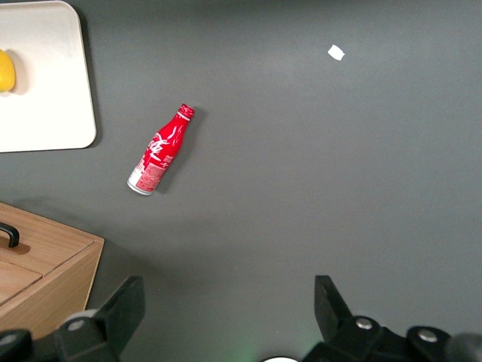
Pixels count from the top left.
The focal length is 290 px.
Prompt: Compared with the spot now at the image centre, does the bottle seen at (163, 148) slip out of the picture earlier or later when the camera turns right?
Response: Earlier.

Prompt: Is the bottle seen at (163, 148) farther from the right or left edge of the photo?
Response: Right.

